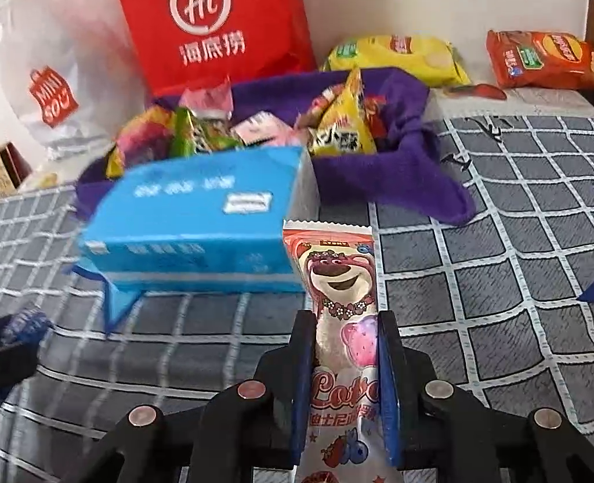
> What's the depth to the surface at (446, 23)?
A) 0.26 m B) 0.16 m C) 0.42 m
C
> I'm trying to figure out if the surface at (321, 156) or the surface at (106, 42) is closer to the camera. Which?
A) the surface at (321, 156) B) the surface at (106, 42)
A
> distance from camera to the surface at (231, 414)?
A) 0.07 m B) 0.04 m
A
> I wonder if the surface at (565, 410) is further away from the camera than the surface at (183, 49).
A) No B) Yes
A
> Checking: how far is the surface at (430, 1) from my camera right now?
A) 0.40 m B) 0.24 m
A
